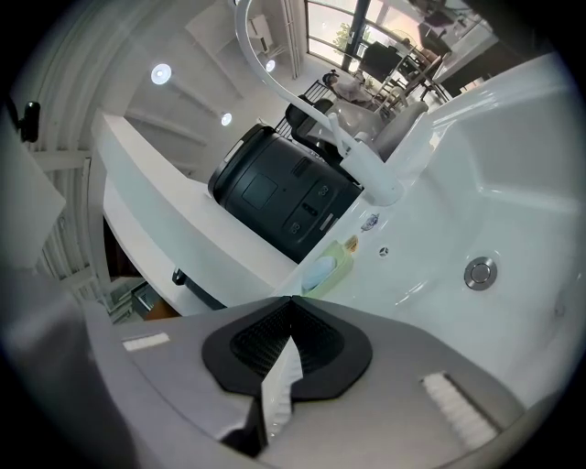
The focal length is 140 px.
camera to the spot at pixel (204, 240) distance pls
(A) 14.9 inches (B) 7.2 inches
(A)
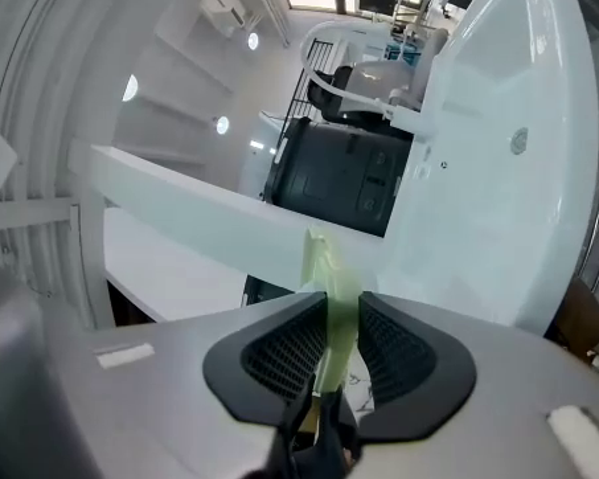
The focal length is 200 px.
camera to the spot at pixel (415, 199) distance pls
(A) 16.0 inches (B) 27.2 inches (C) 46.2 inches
(A)
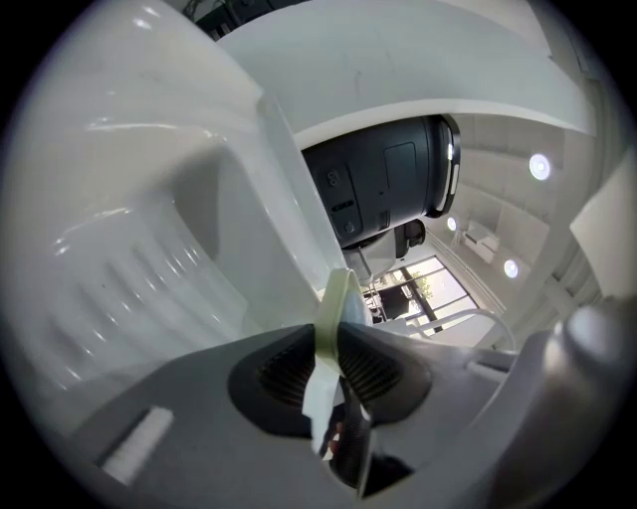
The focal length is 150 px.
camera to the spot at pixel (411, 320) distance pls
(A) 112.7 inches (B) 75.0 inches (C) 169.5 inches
(C)
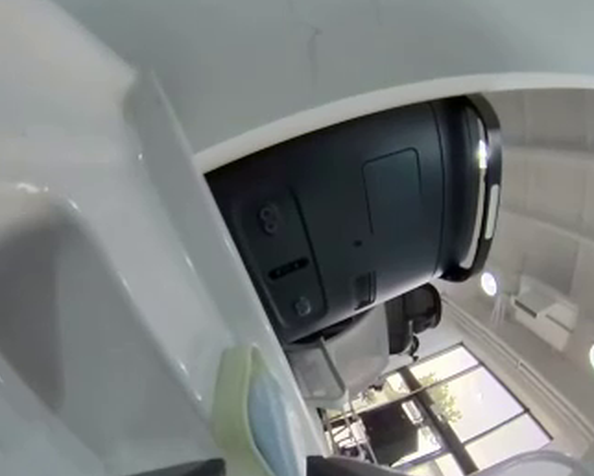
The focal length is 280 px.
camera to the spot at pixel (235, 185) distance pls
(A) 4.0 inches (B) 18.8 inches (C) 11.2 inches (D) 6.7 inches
(B)
